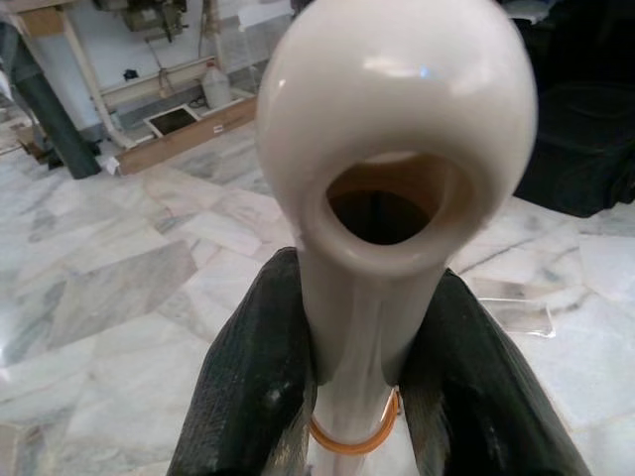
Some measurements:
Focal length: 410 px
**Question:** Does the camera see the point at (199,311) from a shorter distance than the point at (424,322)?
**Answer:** nope

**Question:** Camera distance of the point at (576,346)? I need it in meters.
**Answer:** about 0.874 m

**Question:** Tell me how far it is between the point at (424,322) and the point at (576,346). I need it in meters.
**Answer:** about 0.996 m

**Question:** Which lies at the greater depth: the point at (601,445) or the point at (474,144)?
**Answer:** the point at (601,445)

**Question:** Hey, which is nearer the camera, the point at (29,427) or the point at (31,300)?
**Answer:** the point at (29,427)

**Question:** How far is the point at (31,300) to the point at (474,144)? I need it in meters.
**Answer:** about 1.450 m

